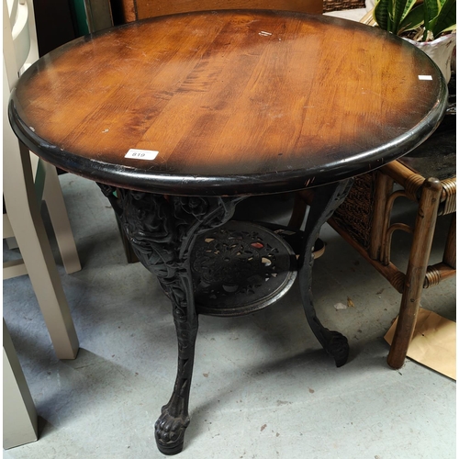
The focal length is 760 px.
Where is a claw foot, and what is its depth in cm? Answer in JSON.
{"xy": [170, 432], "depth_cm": 157.8}
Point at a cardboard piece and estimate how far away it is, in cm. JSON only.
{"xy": [431, 342], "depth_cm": 179.4}
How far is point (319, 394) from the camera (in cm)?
169.6
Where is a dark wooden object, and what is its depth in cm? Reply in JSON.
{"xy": [225, 135], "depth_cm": 127.7}
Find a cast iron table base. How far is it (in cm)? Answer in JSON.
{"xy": [176, 273], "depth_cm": 143.9}
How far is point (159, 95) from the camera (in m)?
1.39
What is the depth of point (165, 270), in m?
1.42
